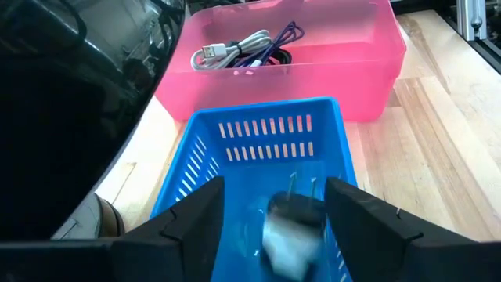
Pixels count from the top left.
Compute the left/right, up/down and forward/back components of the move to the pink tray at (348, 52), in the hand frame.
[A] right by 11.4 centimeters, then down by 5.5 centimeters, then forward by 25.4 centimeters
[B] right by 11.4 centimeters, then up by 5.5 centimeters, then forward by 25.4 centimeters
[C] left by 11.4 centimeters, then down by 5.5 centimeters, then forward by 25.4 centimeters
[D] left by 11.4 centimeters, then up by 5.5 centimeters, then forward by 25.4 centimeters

B

